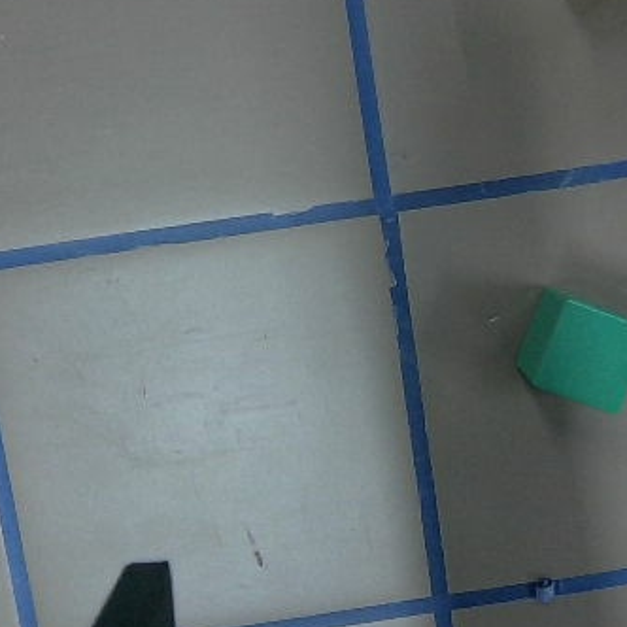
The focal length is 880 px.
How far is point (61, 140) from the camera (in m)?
0.473
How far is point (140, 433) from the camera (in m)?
0.500
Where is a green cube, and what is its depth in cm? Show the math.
Pixel: (580, 352)
Endpoints: (564, 398), (599, 308)
Apparent size = sqrt((599 - 564)^2 + (398 - 308)^2) = 97 px
True size ≈ 4.9 cm
Distance = focal length * true size / apparent size = 880 * 4.9 / 97 = 44.5 cm
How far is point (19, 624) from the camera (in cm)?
51.6
